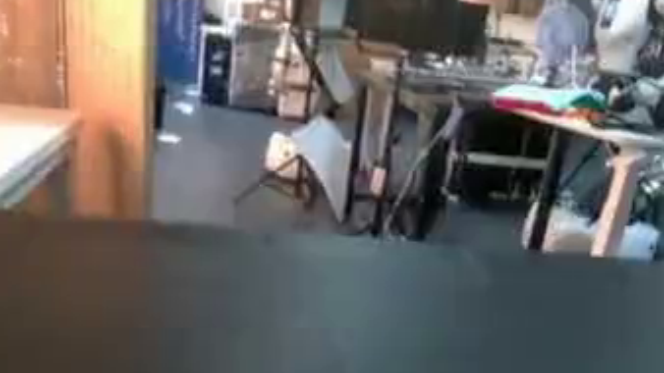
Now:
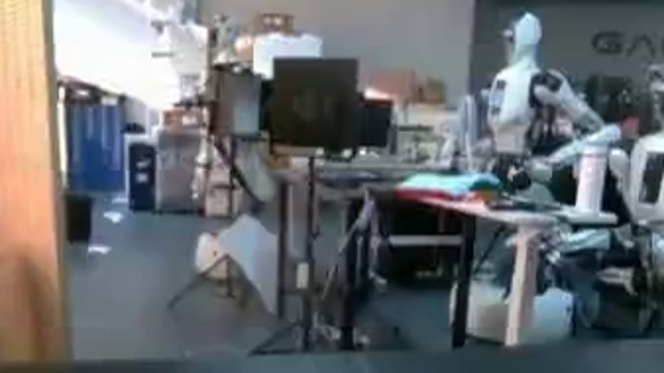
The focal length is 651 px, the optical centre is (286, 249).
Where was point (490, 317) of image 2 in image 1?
[568, 242]
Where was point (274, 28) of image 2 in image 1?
out of view
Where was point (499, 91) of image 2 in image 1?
[614, 1]
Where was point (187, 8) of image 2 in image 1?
out of view
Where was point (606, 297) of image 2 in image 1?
out of view
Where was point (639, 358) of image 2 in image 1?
out of view
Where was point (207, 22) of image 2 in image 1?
out of view
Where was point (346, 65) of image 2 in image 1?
out of view
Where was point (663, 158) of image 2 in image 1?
out of view
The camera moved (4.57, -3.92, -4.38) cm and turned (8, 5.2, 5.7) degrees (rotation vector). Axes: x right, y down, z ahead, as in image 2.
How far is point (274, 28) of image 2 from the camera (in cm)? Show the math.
Same point in image 1: out of view, so can't triangulate
Depth by eye ≈ 741.1 cm
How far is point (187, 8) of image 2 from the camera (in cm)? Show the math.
Same point in image 1: out of view, so can't triangulate
Depth by eye ≈ 733.3 cm
